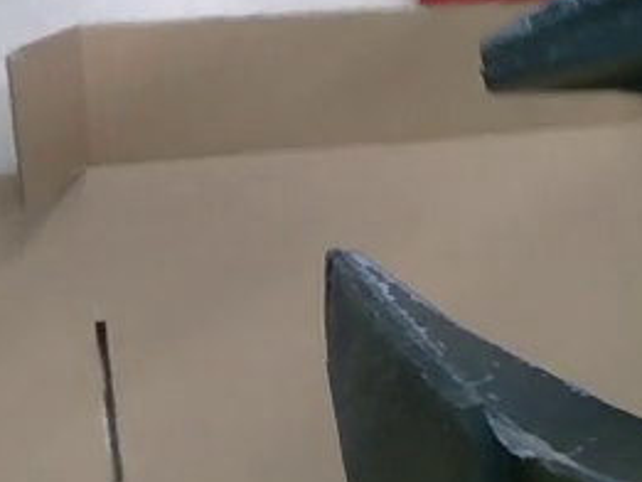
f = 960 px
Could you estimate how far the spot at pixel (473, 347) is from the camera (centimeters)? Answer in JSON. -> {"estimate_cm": 11.0}
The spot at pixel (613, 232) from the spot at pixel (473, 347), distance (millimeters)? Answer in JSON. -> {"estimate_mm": 365}
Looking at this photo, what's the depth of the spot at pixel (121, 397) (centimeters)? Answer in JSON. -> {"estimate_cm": 38.1}
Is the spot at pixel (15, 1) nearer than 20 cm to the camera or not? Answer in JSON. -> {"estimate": false}
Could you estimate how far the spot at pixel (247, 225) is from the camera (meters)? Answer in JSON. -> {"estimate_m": 0.413}
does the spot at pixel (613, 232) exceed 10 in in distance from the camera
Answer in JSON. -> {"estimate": true}
